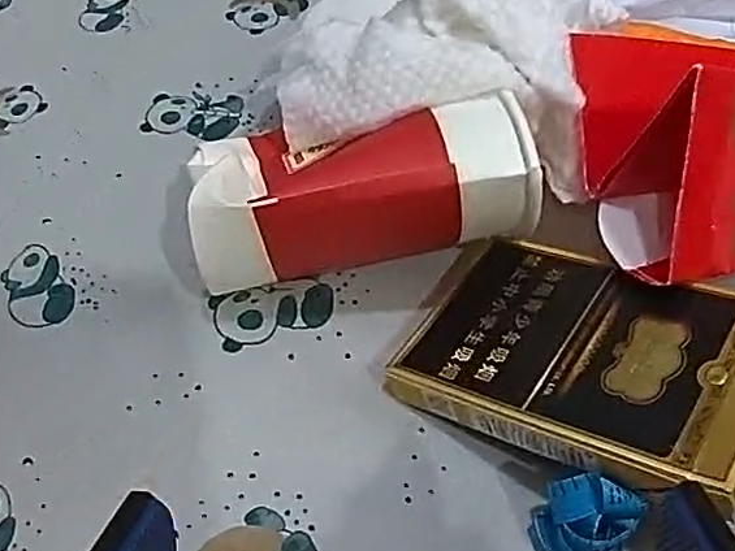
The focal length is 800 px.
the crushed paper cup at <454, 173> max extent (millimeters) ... 85
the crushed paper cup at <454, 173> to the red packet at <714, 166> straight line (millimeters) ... 63
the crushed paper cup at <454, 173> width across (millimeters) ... 32
